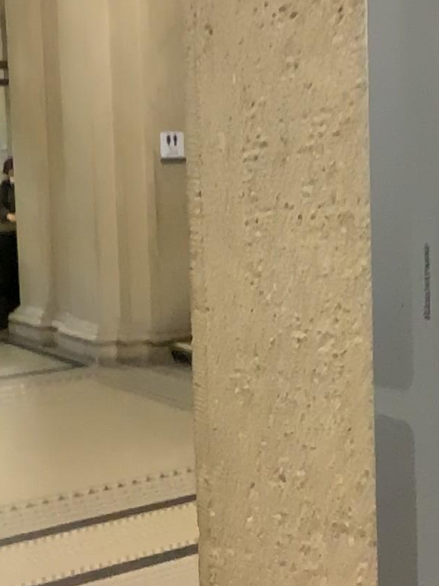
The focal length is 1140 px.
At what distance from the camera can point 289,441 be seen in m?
0.69

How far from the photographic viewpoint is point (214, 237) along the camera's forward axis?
73 cm

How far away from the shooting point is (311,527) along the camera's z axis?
685 millimetres

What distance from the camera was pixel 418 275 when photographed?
22.2 inches

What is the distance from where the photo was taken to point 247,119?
0.69 metres

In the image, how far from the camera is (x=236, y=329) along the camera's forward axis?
0.72 m

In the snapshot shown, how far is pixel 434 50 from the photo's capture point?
1.78ft

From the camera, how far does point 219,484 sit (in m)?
0.75
